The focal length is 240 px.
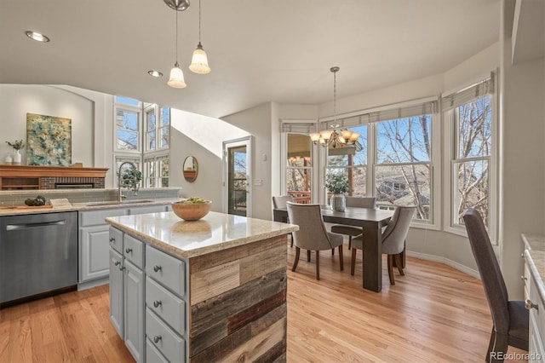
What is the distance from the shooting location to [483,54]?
288 centimetres

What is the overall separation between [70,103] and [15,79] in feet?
15.3

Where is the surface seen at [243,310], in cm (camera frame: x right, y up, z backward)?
(-15, -67, -127)

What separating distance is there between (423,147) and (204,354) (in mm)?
3915

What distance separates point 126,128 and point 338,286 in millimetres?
9472

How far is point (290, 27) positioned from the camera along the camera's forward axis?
242cm

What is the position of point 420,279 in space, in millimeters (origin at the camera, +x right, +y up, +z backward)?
(1743, -1160, -2869)

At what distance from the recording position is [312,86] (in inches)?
156

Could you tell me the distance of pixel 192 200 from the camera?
1843 millimetres

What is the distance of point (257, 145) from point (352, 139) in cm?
219

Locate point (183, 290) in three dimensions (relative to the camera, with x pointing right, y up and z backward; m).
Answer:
(-0.40, -0.48, -1.08)

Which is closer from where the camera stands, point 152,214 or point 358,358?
point 358,358

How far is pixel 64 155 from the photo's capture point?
7148 mm

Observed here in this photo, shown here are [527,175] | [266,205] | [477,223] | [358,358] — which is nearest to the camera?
[477,223]

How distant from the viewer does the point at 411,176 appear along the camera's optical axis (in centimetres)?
382

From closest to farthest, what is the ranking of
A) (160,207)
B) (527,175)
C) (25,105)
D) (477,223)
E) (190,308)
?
1. (190,308)
2. (477,223)
3. (527,175)
4. (160,207)
5. (25,105)

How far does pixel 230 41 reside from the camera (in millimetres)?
2664

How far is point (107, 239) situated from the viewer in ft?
8.98

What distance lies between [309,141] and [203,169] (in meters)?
3.13

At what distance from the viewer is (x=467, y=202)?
324 cm

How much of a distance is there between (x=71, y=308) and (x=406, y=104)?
485cm

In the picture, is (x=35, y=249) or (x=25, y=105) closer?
(x=35, y=249)

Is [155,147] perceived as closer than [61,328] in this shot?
No
